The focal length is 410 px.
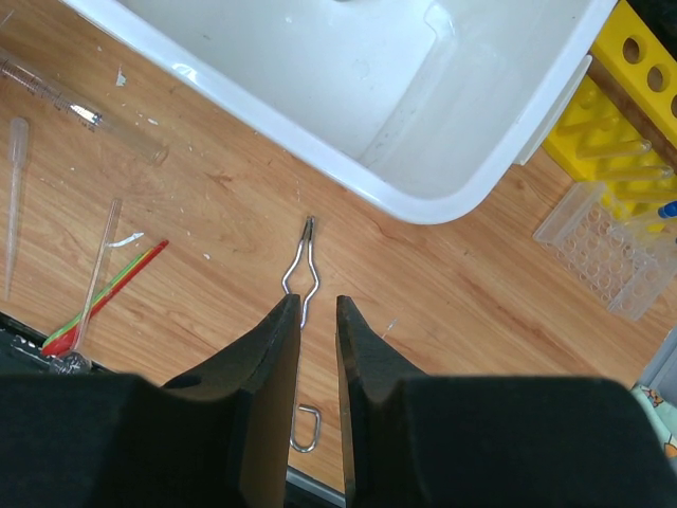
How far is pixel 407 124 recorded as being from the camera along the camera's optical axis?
390 mm

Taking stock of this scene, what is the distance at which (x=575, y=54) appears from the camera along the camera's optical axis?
220 mm

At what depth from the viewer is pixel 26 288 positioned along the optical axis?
0.36m

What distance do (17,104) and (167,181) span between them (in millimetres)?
132

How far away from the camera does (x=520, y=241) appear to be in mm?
426

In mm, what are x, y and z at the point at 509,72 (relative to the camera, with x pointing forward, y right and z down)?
(260, 111, -114)

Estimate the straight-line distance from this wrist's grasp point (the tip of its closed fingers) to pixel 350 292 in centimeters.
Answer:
25.7

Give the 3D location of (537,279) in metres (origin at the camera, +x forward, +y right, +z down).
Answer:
(0.435, 0.215, 0.030)

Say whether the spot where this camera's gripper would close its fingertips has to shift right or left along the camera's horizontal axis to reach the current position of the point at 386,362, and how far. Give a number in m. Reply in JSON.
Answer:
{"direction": "right", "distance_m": 0.017}

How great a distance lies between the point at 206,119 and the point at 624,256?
44.3 cm

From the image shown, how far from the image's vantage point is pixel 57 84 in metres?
0.34

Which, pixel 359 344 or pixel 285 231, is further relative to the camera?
pixel 285 231

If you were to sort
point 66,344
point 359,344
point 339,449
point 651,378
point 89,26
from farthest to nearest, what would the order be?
point 651,378 → point 339,449 → point 66,344 → point 89,26 → point 359,344

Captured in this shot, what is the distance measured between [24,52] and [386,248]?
350mm

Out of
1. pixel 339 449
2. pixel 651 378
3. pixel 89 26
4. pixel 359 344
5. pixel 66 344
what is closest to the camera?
pixel 359 344

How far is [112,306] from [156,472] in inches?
14.79

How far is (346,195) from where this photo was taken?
0.39 meters

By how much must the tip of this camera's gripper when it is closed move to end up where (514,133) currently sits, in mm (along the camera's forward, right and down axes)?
(71, 103, -83)

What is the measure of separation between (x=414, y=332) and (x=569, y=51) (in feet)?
0.92

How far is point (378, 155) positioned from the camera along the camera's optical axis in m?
0.39

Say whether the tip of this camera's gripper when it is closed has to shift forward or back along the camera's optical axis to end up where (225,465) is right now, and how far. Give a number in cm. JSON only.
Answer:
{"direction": "back", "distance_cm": 8.9}

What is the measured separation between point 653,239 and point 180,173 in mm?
478

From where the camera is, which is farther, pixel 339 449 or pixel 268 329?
pixel 339 449

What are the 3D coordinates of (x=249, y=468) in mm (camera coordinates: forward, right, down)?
(70, -15, 37)

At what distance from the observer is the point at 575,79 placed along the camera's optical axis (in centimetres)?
25.3

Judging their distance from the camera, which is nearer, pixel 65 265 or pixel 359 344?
pixel 359 344

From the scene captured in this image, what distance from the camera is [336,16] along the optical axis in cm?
36.7
